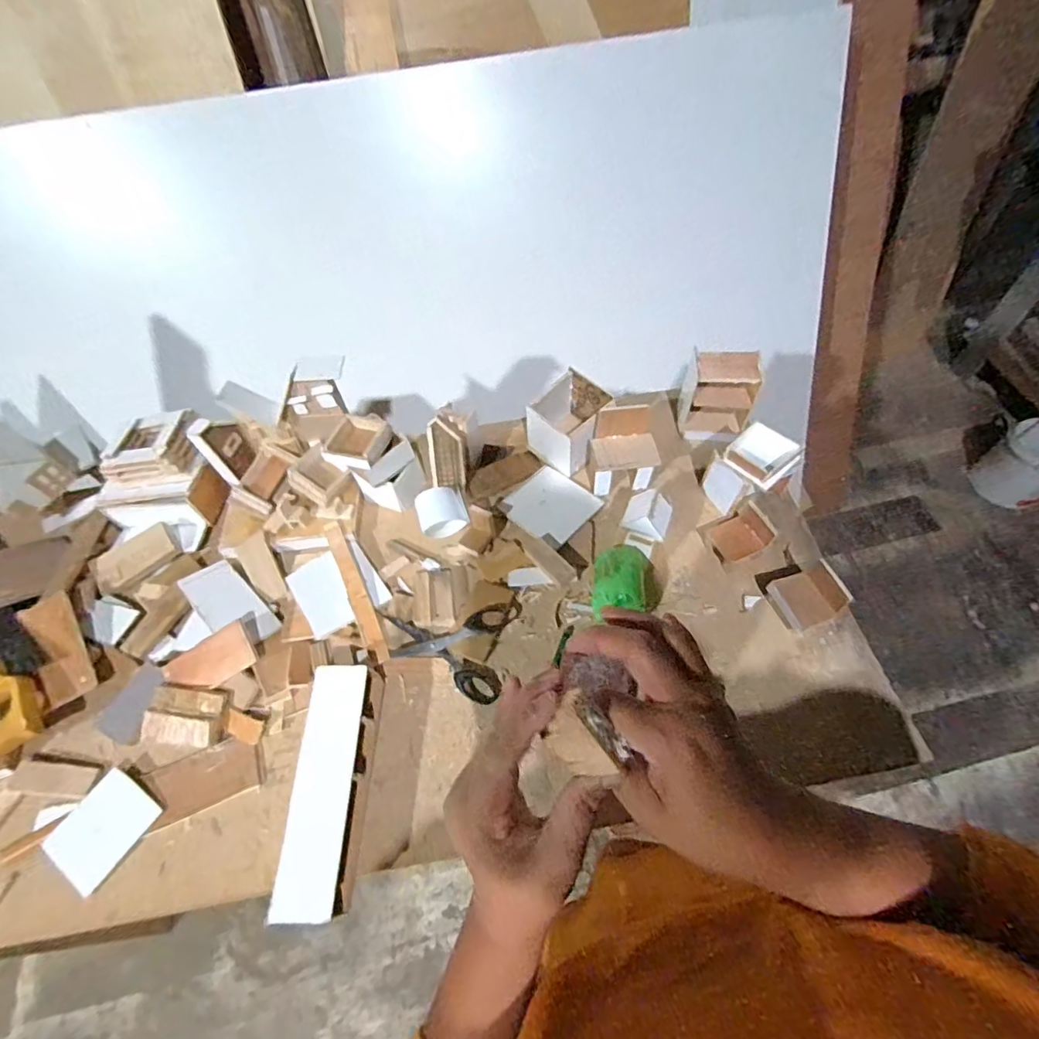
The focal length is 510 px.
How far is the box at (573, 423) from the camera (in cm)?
68.7
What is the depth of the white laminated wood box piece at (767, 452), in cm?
59.8
